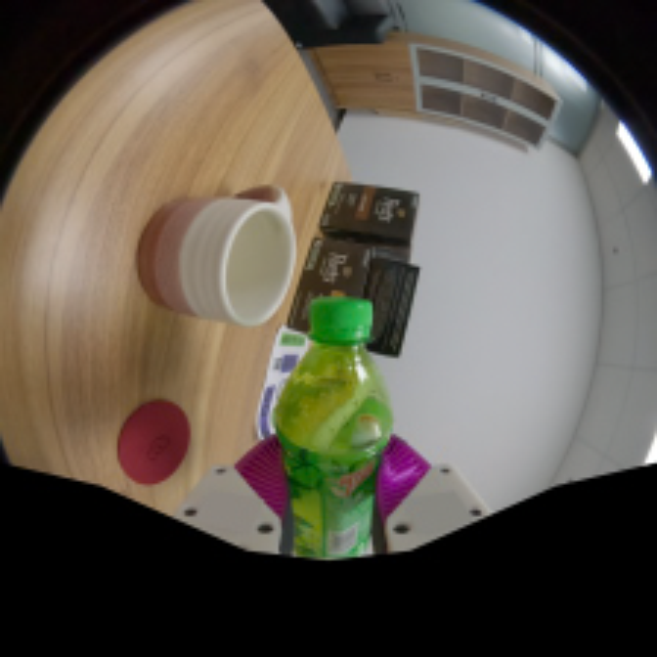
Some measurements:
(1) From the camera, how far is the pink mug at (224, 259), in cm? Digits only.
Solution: 10.8
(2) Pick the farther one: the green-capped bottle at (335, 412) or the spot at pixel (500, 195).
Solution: spot at pixel (500, 195)
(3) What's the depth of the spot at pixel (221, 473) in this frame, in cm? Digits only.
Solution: 9.0
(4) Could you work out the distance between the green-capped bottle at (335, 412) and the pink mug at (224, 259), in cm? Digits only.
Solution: 8.2
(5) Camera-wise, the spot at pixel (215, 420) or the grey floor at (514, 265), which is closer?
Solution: spot at pixel (215, 420)
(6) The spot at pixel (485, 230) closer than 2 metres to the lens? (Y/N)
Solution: Y.
